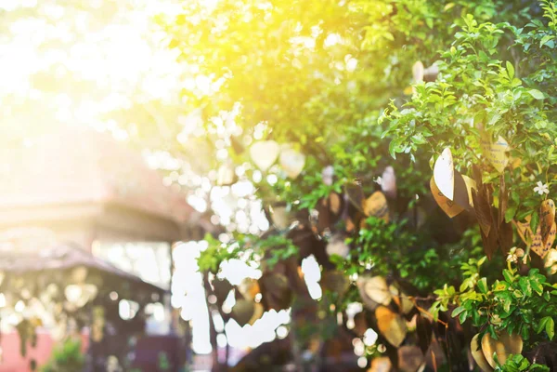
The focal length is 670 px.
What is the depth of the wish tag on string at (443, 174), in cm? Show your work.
Edges: (447, 147), (447, 198)
Real size ≈ 22.7 cm
Apparent size = 198 - 147 = 51 px
Depth = focal length × real size / apparent size = 670 × 22.7 / 51 = 298.2 cm
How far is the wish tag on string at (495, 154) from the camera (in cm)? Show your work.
Edges: (482, 132), (506, 167)
Real size ≈ 19.9 cm
Apparent size = √((506 - 482)² + (167 - 132)²) = 42 px
Depth = focal length × real size / apparent size = 670 × 19.9 / 42 = 317.5 cm
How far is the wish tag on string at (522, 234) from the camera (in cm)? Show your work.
Edges: (519, 221), (529, 247)
Real size ≈ 14.6 cm
Apparent size = √((529 - 519)² + (247 - 221)²) = 28 px
Depth = focal length × real size / apparent size = 670 × 14.6 / 28 = 349.4 cm
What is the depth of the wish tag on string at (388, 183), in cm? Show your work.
Edges: (389, 165), (389, 197)
Real size ≈ 20.8 cm
Apparent size = 197 - 165 = 32 px
Depth = focal length × real size / apparent size = 670 × 20.8 / 32 = 435.5 cm
